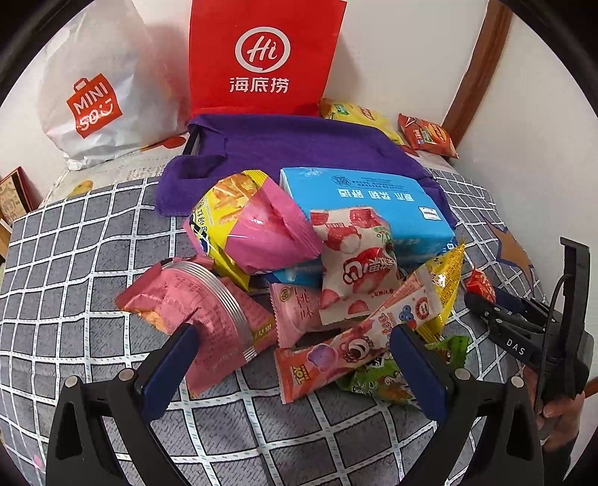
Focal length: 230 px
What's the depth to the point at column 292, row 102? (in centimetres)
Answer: 32.3 cm
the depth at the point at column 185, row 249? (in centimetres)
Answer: 18.7 cm
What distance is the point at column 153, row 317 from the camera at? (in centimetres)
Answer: 11.4 cm
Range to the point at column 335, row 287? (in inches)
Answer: 5.6 in
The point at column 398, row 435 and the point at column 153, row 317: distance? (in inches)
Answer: 7.2 in
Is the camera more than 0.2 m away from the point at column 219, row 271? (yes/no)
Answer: no
